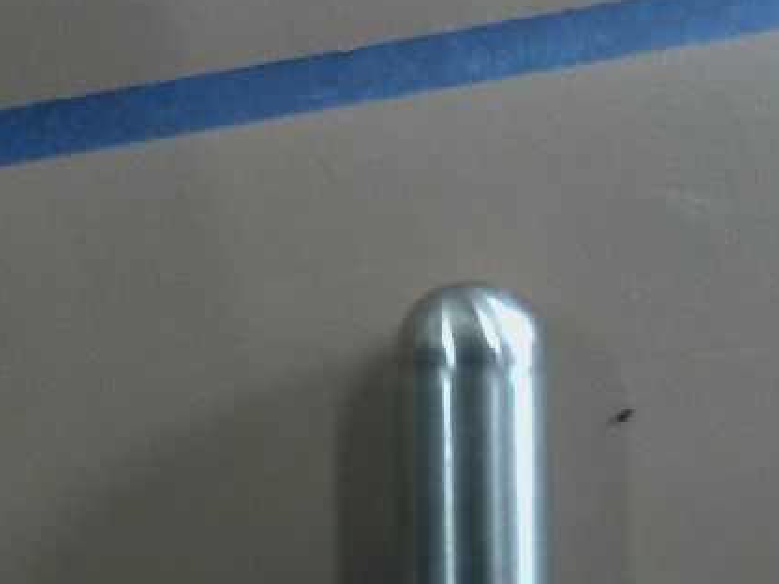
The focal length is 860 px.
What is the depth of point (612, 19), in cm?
15.3
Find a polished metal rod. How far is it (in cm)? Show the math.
Pixel: (473, 365)
Edges: (404, 464), (546, 463)
Size in pixels = √((546 - 404)² + (464 - 463)²) = 142 px
True size ≈ 2.4 cm
Distance from the camera = focal length × true size / size in pixels = 860 × 2.4 / 142 = 14.5 cm
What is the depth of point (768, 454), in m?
0.15
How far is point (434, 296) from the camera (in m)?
0.15
